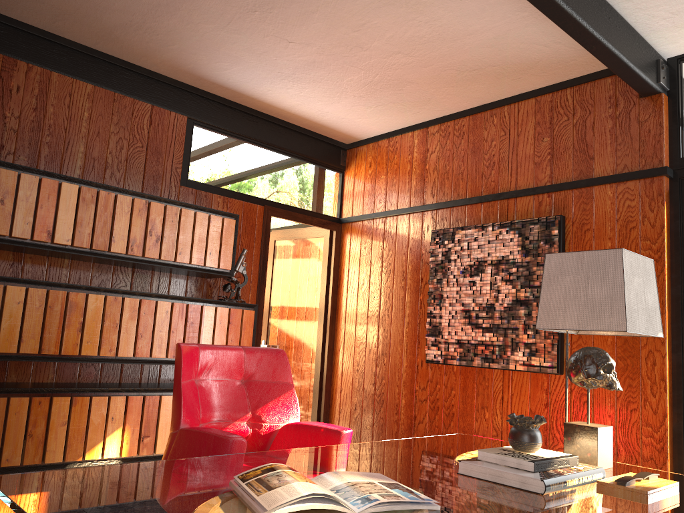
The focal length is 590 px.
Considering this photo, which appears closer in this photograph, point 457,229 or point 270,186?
point 457,229

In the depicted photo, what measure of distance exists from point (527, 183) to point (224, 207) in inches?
76.5

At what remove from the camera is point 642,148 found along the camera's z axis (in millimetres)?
3055

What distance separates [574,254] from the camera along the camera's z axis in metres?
2.06

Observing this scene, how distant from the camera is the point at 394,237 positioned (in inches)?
167

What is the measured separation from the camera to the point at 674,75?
120 inches

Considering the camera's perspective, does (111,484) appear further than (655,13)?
No

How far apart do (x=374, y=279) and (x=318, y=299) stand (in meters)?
0.55

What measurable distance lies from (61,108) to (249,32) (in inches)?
44.9

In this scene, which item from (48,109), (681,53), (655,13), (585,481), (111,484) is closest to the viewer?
(111,484)

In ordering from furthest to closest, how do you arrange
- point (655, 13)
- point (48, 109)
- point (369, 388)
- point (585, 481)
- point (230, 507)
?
point (369, 388) > point (48, 109) > point (655, 13) > point (585, 481) > point (230, 507)

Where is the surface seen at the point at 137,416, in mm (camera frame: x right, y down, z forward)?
(-1088, 850, 3148)

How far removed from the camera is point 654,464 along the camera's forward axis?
9.18 ft

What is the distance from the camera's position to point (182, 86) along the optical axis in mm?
3776

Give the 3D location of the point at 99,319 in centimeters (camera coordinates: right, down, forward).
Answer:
(-125, 32, 305)

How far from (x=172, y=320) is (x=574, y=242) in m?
2.27

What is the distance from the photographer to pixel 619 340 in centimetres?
300

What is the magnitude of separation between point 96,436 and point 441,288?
2.16m

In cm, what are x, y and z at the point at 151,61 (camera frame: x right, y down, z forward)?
(-113, -116, 352)

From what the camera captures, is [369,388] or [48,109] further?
[369,388]

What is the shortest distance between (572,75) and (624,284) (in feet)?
6.08

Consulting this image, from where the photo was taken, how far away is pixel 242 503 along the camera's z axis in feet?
4.27

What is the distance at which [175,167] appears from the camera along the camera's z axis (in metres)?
3.74
